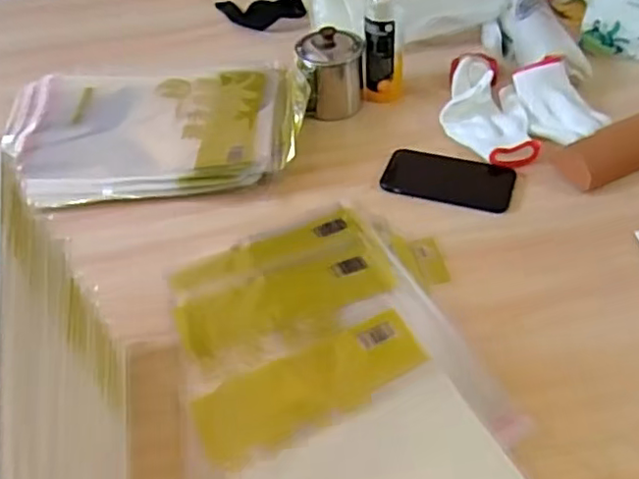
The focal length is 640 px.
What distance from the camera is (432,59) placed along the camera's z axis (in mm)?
952

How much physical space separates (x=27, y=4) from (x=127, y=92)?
0.324m

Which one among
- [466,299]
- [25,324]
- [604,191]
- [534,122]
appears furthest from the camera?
[534,122]

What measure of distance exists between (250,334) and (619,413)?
1.093 feet

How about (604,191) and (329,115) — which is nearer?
(604,191)

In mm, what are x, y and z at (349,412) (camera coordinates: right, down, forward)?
(27, 154, 563)

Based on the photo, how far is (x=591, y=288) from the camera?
0.622m

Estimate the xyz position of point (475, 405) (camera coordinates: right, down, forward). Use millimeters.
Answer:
(135, 144, 550)

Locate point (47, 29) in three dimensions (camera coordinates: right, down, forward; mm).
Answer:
(-463, -357, 1082)

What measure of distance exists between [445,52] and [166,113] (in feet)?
1.400

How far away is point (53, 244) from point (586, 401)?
1.499ft

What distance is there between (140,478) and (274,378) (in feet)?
0.465

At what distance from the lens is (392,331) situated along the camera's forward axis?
604mm

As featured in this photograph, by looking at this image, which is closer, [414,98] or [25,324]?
[25,324]

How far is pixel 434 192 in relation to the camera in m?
0.745

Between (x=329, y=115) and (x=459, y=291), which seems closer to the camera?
(x=459, y=291)

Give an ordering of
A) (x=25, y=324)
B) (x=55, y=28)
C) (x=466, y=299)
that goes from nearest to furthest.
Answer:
(x=25, y=324)
(x=466, y=299)
(x=55, y=28)

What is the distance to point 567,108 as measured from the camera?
30.97 inches

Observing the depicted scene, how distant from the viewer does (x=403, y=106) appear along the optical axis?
869 mm

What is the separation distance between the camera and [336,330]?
2.010ft

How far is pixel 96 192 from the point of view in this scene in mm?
741

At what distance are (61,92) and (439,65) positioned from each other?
53.8 centimetres

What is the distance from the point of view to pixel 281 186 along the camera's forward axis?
2.462ft
